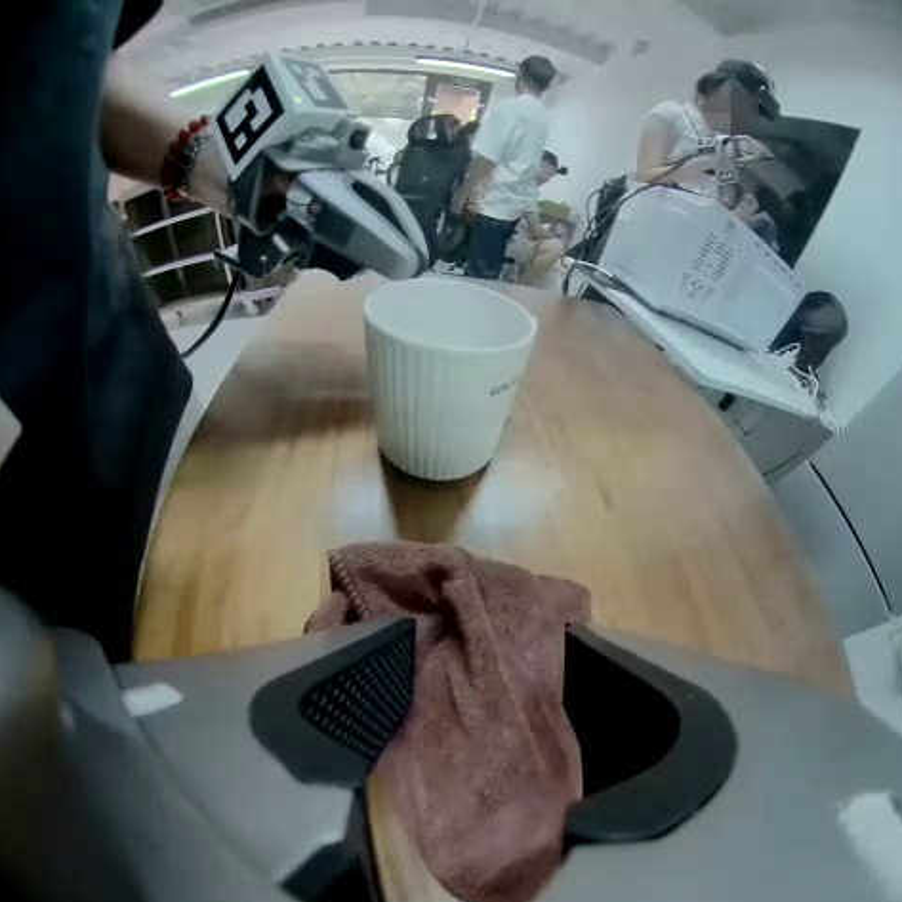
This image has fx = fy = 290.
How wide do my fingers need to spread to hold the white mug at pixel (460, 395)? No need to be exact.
8 centimeters.

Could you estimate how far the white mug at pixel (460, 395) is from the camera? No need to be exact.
14 centimeters.

